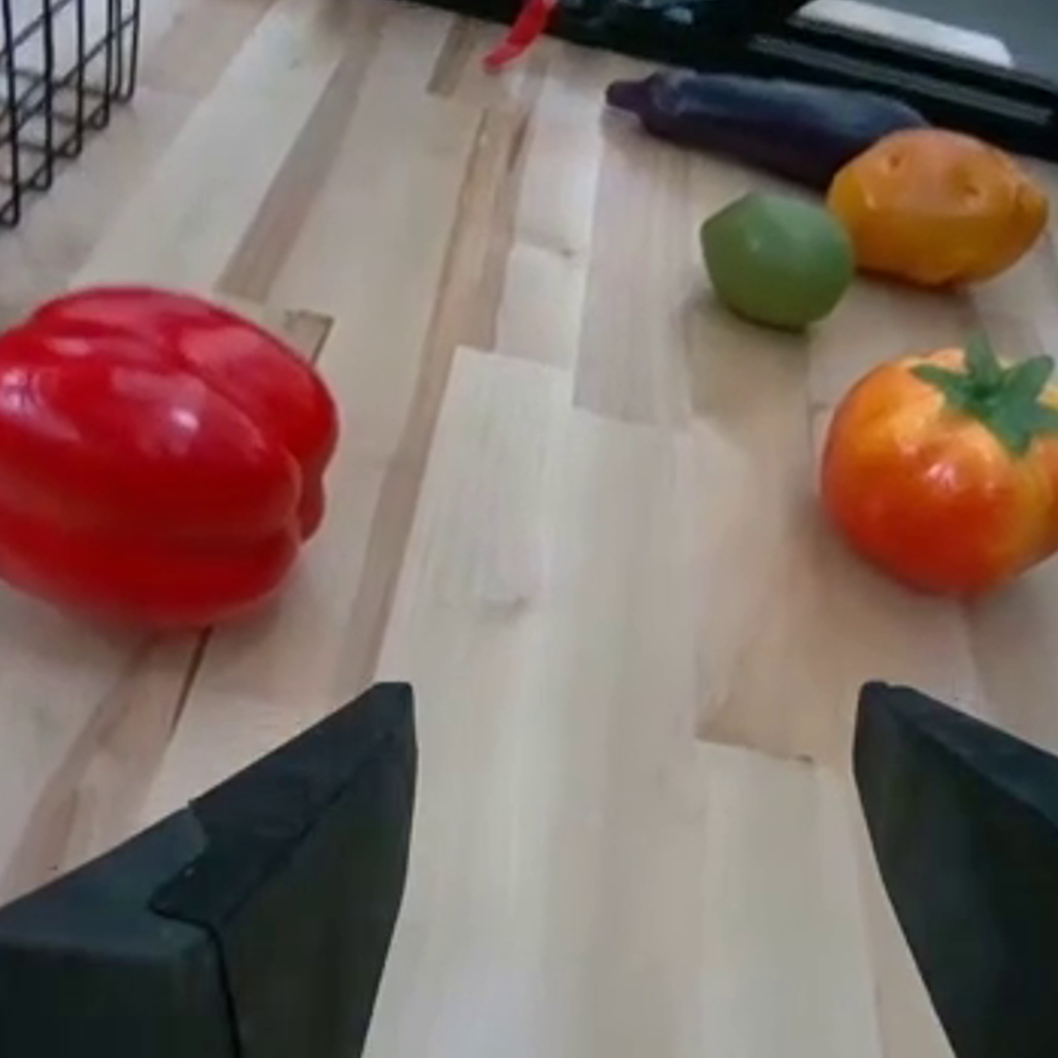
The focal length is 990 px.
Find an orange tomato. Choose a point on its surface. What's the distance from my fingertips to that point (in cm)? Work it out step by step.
Where the fingertips would meet: at (642, 724), depth ≈ 11.0 cm
Orange tomato: at (959, 465), depth ≈ 27.9 cm
Forward = object depth - fingertip depth = 27.9 - 11.0 = 16.9 cm
Right of the fingertips ≈ 10.6 cm
Down from the fingertips ≈ -4.4 cm
Distance = √(forward² + right² + down²) = √(16.9² + 10.6² + (-4.4)²) = 20.4 cm
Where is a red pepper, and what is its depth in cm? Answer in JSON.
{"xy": [140, 453], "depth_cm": 20.7}
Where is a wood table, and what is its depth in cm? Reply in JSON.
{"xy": [574, 607], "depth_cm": 28.7}
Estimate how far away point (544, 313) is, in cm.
37.5
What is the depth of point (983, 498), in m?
0.278
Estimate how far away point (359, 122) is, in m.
0.438
